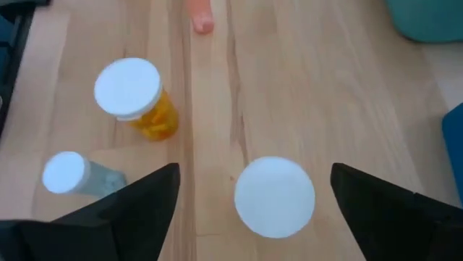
<question>Would it be wrong to say the gripper is to the right of the bottle at <73, 175> in the wrist camera image?</question>
<answer>no</answer>
<question>Hit the teal bin at <428, 19> sideways toward the nearest side edge of the frame. Which way is that, right or left?</question>
<answer>right</answer>
<question>Which direction, left or right from the camera's perspective, does the white cap at <273, 188> travel if someone pushes it directly away from the bottle at <73, 175>?</question>
<answer>right</answer>
